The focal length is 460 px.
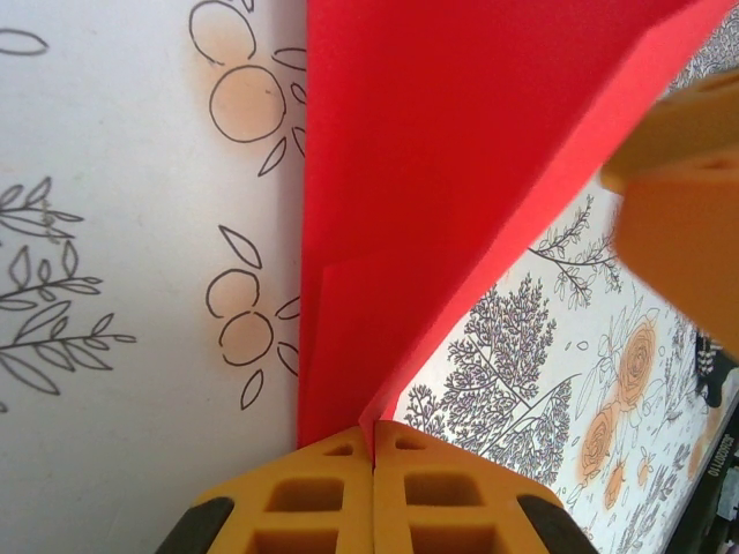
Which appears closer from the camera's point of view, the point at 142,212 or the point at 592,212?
the point at 142,212

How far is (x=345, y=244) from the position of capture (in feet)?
0.248

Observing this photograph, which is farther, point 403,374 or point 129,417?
point 403,374

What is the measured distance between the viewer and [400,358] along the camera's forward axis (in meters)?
0.080

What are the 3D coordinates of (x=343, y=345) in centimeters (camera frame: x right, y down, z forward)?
(-0.4, 1.2, 8.0)

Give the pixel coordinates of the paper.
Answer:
[439,173]

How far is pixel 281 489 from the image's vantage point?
0.069 m

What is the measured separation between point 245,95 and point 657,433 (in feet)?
0.853

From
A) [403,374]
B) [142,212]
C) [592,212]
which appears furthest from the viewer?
[592,212]

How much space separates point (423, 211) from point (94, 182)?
0.046m

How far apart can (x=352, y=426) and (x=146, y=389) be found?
0.038 meters

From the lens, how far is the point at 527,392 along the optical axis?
0.137 meters

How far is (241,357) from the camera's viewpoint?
0.245ft

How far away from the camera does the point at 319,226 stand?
0.075 meters

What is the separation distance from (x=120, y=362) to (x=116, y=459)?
14mm

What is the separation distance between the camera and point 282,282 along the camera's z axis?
0.254ft

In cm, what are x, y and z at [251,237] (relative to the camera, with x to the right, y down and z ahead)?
(-1.8, -0.6, 7.3)

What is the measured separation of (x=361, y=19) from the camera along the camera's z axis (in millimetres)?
68
